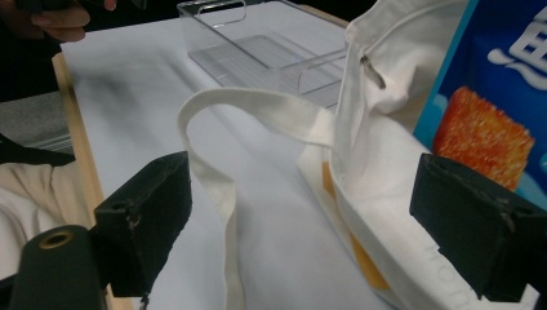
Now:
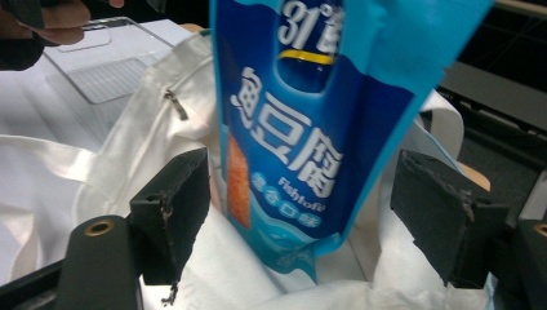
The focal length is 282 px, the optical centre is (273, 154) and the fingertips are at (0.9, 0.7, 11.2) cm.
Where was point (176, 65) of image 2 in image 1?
[376, 23]
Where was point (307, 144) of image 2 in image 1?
out of view
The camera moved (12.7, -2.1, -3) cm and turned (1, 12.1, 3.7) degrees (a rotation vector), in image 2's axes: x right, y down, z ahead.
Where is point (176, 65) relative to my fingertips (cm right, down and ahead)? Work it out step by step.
In image 1: (376, 23)
Lens distortion: small
With the camera's turn undone = (376, 23) rotated by (-1, -12.1, -3.7) degrees = (304, 31)
Disparity in x = 304 - 176 = 128 px
Pixels from centre = 304 - 273 = 31 px
Depth = (focal length * move right - pixels from centre * move ahead) / disparity = (282 * 12.7 - 31 * (-3)) / 128 = (3581.4 - (-93)) / 128 = 3674.4 / 128 = 28.7 cm
Right of the camera = (x - centre x) * depth / focal length = (176 - 273) * 28.7 / 282 = -9.9 cm
Down from the camera = (y - centre y) * depth / focal length = (65 - 154) * 28.7 / 282 = -9.1 cm
From the fingertips = (right, down, depth) - fingertips = (-9.9, -9.1, 28.7) - (0.9, 0.7, 11.2) = (-10.8, -9.8, 17.5) cm
Would the fingertips close on that exact spot? no
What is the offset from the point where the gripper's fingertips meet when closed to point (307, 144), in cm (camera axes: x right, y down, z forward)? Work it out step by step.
In image 1: out of view, so can't triangulate
Estimated depth ≈ 16.8 cm
Right of the camera = (x - centre x) * depth / focal length = (307 - 273) * 16.8 / 282 = 2.0 cm
Down from the camera = (y - centre y) * depth / focal length = (144 - 154) * 16.8 / 282 = -0.6 cm
From the fingertips = (right, down, depth) - fingertips = (2.0, -0.6, 16.8) - (0.9, 0.7, 11.2) = (1.1, -1.3, 5.6) cm
Would the fingertips close on that exact spot? no
